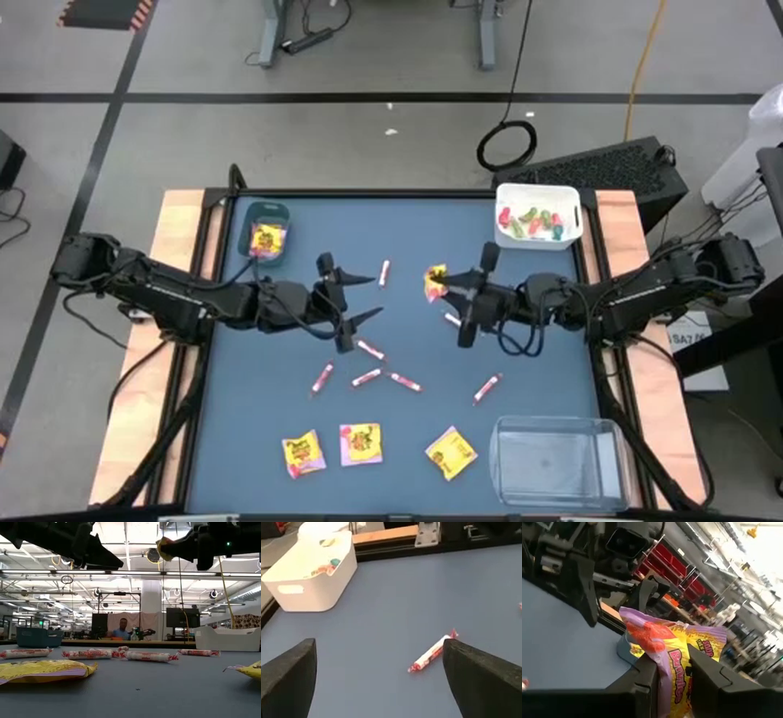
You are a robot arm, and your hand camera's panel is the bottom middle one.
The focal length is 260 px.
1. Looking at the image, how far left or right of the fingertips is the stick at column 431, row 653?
Probably 8.3 cm to the right.
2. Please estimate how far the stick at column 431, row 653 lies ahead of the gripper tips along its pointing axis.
19.9 cm along the approach axis.
